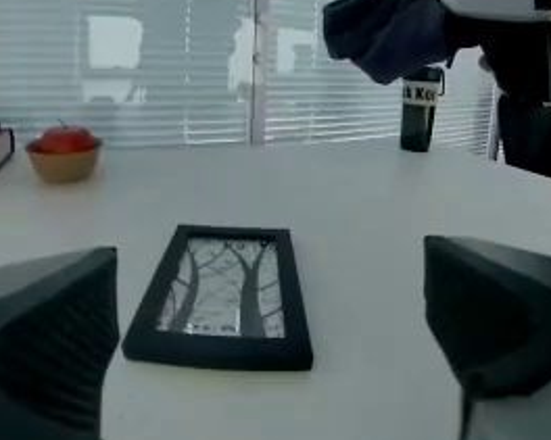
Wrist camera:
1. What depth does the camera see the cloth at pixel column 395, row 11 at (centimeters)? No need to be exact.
20 centimeters
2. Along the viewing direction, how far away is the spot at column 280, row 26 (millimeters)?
657 millimeters
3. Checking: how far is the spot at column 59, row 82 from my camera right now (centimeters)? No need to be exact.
54 centimeters
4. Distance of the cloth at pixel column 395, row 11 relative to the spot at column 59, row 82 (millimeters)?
672 millimeters
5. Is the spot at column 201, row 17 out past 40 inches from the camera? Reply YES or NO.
NO
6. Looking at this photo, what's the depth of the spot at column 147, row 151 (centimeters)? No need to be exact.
61 centimeters
